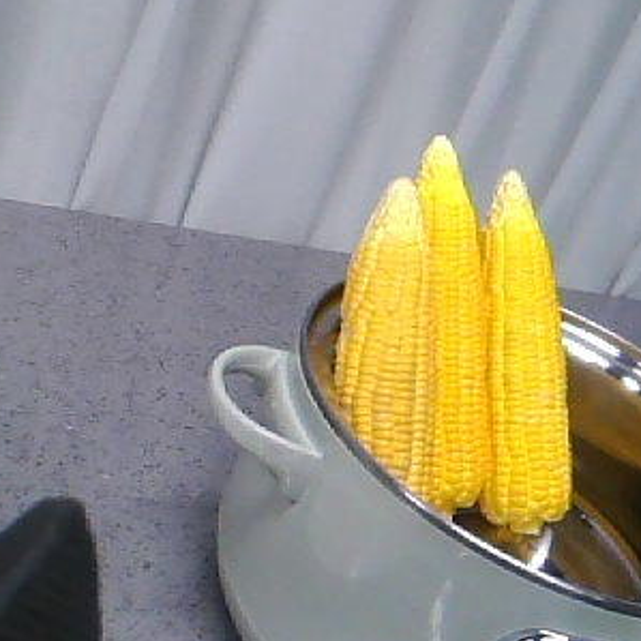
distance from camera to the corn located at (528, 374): 51 cm
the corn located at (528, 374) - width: 4 cm
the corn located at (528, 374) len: 18 cm
